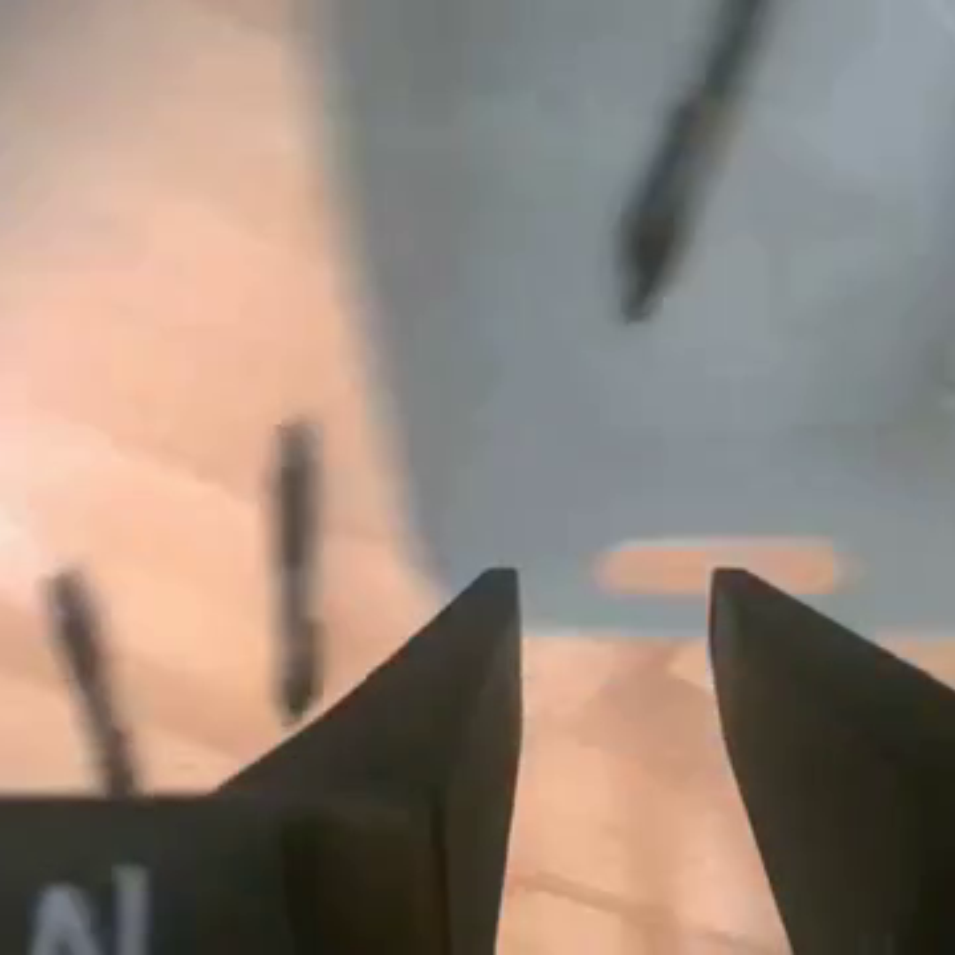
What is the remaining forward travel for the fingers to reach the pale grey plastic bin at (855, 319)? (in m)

0.136 meters

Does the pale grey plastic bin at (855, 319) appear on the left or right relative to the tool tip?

right

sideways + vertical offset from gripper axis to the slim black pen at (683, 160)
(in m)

0.026 meters right, 0.054 meters up

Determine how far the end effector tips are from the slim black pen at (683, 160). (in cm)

14.4 centimeters

